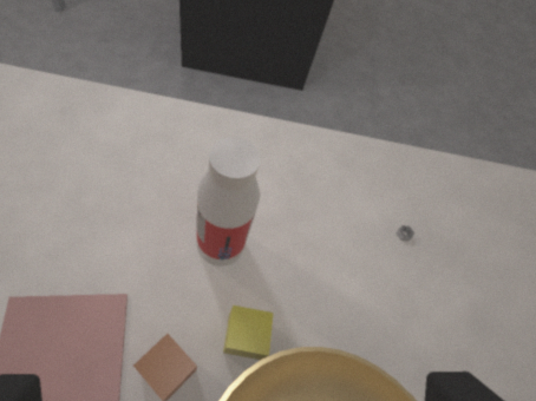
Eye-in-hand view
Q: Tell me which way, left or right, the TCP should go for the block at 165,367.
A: left
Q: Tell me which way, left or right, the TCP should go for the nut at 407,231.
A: right
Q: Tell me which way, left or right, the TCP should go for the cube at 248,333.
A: right
